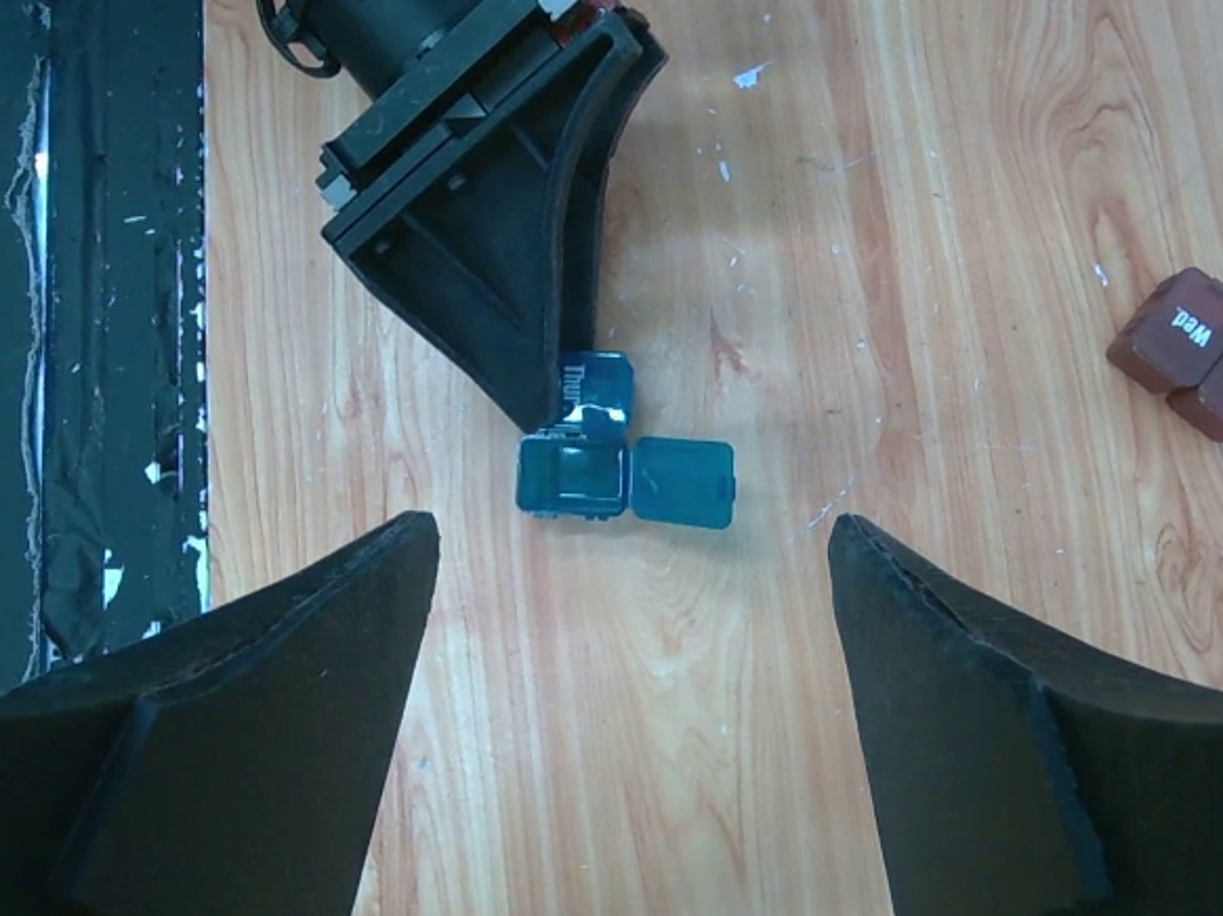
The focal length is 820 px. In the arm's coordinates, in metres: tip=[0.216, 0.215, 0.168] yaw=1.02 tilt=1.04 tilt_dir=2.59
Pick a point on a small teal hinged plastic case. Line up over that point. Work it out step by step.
Small teal hinged plastic case: at (581, 467)
Spot straight below the gripper: (648, 555)
Gap right in the picture ≈ -0.023 m
Gap up in the picture ≈ 0.029 m
Picture right, in the arm's axes = (cos(yaw), sin(yaw)) = (cos(1.02), sin(1.02)) = (0.523, 0.852)
Picture up, in the arm's axes = (-sin(yaw), cos(yaw)) = (-0.852, 0.523)
Move = gap right × picture right + gap up × picture up = -0.023 × (0.523, 0.852) + 0.029 × (-0.852, 0.523) = (-0.037, -0.004) m
Target = tip + move = (0.216, 0.215) + (-0.037, -0.004) = (0.179, 0.211) m
Length of the move = √((-0.037)² + (-0.004)²) = 0.037 m
Lined up already (within 0.02 m)? 0.037 ≥ 0.02, so no
